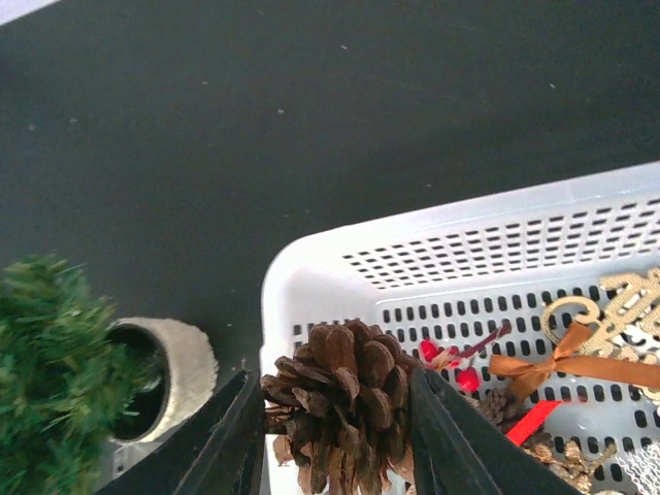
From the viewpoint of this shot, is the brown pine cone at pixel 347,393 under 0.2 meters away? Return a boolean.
true
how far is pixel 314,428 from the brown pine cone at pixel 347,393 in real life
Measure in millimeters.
roughly 11 millimeters
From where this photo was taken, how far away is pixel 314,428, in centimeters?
roughly 9.5 centimeters
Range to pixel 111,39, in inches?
roughly 19.7 inches
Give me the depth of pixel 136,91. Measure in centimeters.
roughly 47.1 centimeters
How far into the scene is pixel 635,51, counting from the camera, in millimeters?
roughly 276 millimeters
